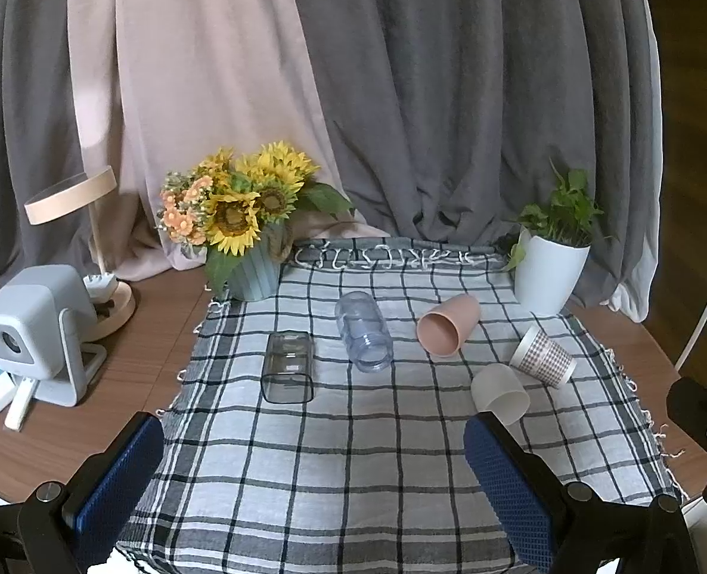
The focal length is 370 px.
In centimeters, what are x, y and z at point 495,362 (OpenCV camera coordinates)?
(22.5, 11.4, 53.6)

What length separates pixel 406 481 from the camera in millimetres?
368

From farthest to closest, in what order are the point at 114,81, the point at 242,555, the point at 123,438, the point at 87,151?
1. the point at 87,151
2. the point at 114,81
3. the point at 242,555
4. the point at 123,438

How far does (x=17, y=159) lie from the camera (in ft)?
1.696

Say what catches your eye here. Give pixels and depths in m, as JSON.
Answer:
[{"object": "table", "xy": [151, 323], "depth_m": 0.605}]

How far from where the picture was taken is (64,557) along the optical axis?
0.121ft

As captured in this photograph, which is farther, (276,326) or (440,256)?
(440,256)

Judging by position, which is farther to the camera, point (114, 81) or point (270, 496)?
point (114, 81)

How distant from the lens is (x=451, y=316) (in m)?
0.518

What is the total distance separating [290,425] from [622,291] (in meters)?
0.730

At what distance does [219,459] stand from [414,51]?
68.6 cm

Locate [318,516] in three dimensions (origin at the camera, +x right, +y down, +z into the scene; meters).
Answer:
(-0.032, 0.240, 0.329)

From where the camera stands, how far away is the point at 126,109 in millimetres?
558

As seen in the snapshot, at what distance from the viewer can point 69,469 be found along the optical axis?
1.082 feet

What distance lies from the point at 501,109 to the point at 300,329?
53.6 centimetres

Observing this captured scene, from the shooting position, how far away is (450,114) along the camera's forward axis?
2.030 ft

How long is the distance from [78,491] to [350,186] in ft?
2.500

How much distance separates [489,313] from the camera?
641 mm
